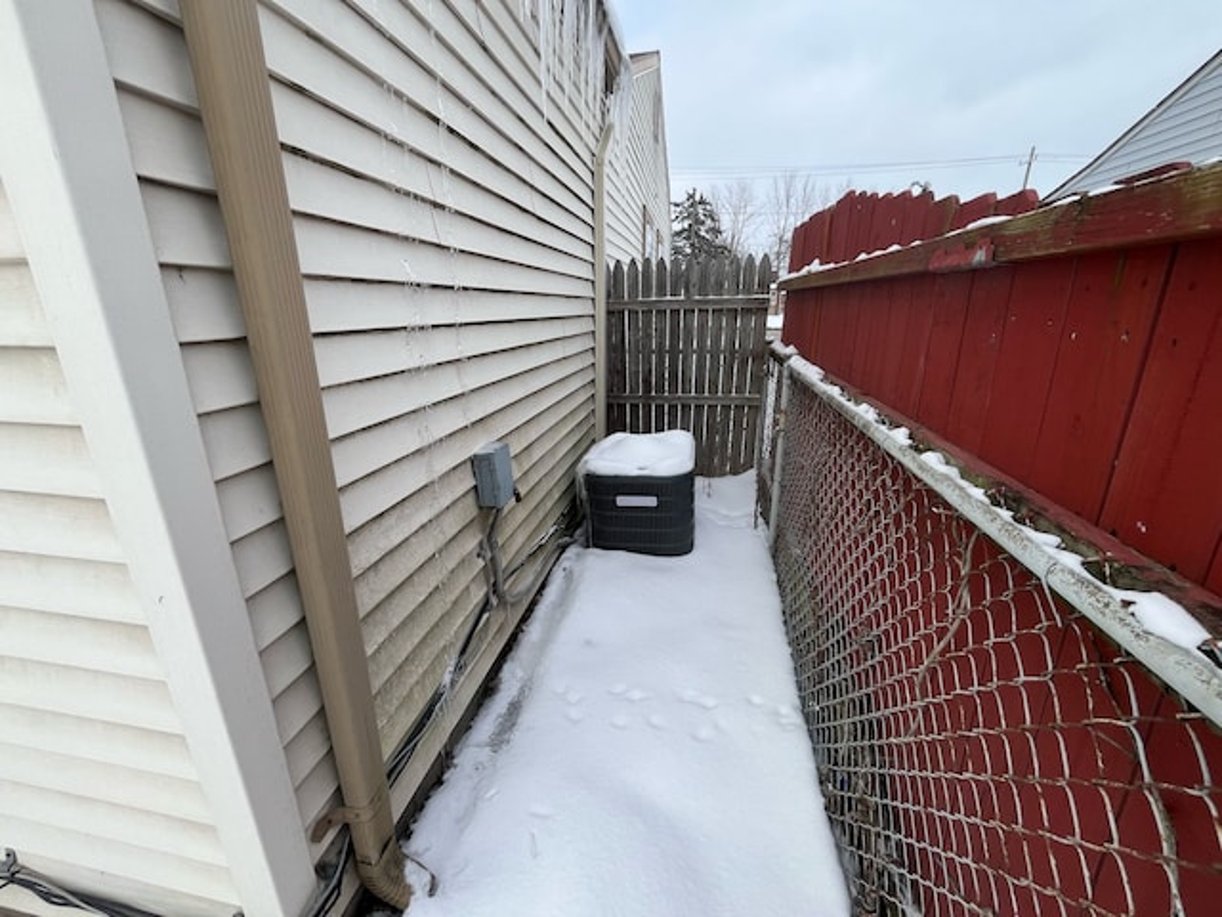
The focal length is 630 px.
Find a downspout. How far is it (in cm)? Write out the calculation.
Position in the image: (602, 283)
Endpoints: (598, 436), (610, 123)
Apparent size = sqrt((610 - 598)^2 + (436 - 123)^2) = 313 px
True size: about 220.0 cm
Depth = focal length * true size / apparent size = 630 * 220.0 / 313 = 442.8 cm
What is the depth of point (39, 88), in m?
1.26
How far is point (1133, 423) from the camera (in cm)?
126.3
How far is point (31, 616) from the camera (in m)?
1.58
